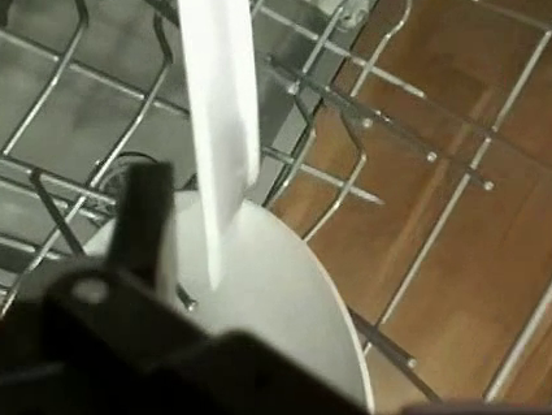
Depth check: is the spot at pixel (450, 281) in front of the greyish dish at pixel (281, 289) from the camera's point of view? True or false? False
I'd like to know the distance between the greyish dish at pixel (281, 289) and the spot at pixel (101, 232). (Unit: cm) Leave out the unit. 11.0
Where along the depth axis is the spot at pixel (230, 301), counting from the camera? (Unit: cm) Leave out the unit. 35.8
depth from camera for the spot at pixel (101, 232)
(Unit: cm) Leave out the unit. 42.1
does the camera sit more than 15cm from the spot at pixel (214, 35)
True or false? True
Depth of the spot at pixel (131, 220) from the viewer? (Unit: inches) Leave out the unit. 5.5
